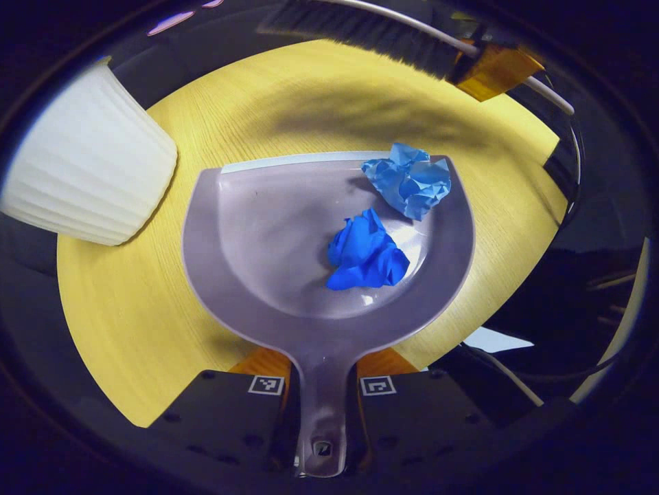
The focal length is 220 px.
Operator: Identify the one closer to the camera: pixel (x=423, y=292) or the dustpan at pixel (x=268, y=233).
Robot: Pixel (x=423, y=292) is nearer.
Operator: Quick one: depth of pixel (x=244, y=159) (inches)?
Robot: 6.8 in or so.
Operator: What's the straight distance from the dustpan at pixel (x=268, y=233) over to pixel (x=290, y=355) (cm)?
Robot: About 9.0 cm.
